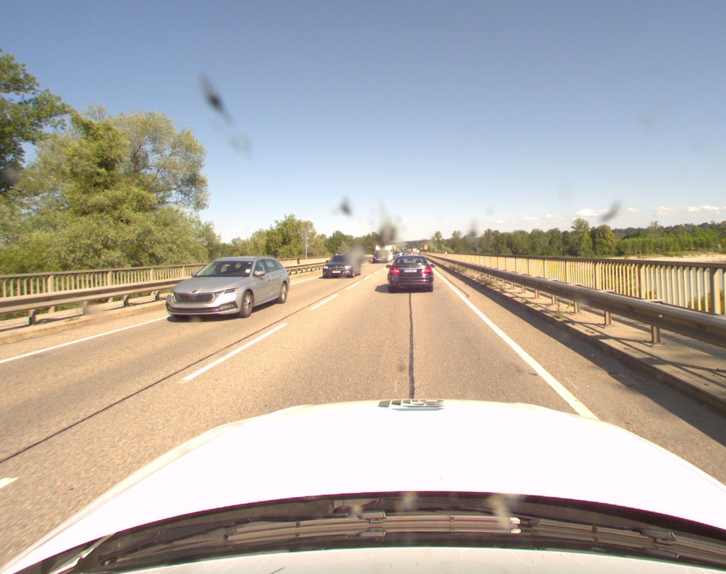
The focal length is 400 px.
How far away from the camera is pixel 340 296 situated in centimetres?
1514

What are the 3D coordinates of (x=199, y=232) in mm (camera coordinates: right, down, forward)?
(-13551, -4648, 35314)

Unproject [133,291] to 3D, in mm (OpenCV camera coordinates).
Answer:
(-6120, 67, 11696)

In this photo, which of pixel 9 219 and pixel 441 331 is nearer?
pixel 441 331

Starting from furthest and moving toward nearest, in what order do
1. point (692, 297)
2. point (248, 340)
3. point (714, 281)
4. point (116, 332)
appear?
point (116, 332), point (248, 340), point (692, 297), point (714, 281)

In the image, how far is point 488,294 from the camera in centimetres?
1372

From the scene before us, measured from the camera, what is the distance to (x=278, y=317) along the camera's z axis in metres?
10.4

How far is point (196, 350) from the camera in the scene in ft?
23.5

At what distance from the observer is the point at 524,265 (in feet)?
50.3

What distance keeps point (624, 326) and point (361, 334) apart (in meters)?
4.65

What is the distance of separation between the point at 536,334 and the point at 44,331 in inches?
376

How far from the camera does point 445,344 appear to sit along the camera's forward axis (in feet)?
21.9

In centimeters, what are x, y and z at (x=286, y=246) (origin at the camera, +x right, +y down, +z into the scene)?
(-763, -433, 4265)

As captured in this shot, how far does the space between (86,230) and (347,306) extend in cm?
1753

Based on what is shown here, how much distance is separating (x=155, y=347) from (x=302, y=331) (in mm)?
2521

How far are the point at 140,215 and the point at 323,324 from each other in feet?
72.6

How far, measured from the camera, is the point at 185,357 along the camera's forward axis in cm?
668

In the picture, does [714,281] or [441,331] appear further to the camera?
[441,331]

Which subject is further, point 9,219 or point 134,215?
point 134,215

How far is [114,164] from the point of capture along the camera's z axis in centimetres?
2609

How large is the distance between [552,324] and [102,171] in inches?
1076

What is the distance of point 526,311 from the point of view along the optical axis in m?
9.35

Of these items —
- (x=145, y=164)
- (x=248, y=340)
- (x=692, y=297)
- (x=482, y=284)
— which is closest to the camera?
(x=692, y=297)
